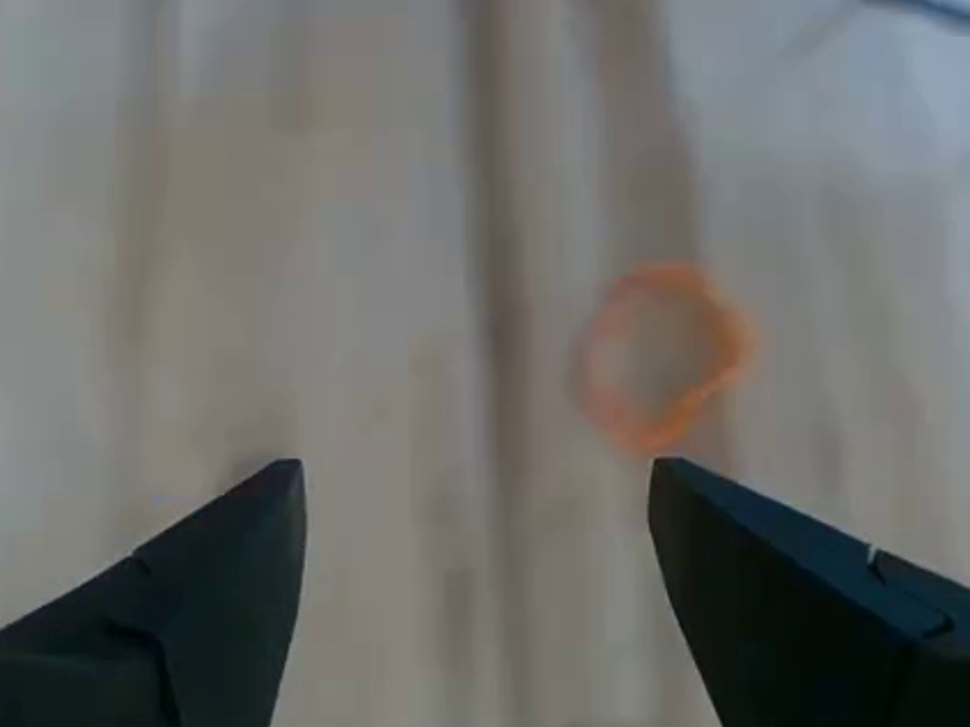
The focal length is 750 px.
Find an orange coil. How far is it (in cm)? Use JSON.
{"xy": [645, 436], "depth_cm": 22.7}
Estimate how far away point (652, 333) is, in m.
0.238
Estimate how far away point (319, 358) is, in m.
0.199
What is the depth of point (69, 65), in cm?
19.6
